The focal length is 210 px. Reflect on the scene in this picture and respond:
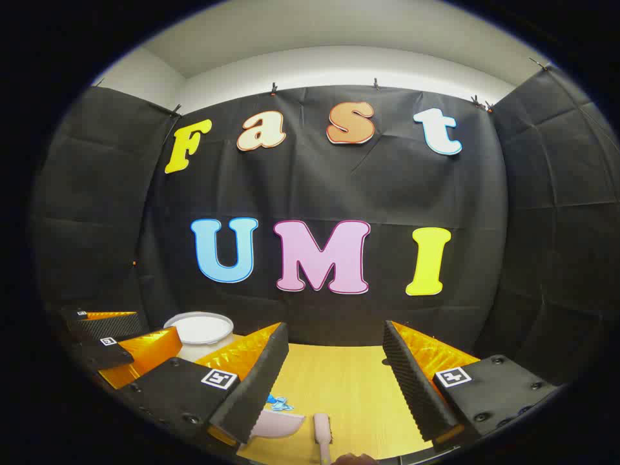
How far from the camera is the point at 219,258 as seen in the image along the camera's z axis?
861 mm

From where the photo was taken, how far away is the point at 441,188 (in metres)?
0.707

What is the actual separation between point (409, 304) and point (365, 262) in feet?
0.949

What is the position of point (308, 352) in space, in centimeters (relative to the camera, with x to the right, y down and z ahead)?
(-2.1, 59.1, 75.7)

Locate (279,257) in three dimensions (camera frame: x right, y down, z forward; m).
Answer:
(-0.121, 0.112, 0.818)

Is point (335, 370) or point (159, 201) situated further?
point (159, 201)

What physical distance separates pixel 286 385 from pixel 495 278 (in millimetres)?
1031

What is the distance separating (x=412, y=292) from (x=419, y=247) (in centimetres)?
21.2

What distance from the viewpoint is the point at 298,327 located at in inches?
32.41

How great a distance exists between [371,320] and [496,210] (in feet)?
2.663

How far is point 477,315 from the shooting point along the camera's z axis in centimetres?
68.0

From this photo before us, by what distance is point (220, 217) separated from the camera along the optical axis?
2.791 feet

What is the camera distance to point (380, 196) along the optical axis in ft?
2.449

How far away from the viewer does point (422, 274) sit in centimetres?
72.9

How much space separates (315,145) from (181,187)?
0.701 metres

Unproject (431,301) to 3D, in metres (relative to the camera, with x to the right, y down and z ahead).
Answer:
(0.513, 0.337, 0.724)

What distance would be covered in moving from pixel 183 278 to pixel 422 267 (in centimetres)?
113.1

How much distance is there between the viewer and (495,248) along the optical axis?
658 mm

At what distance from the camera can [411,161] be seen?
722 millimetres
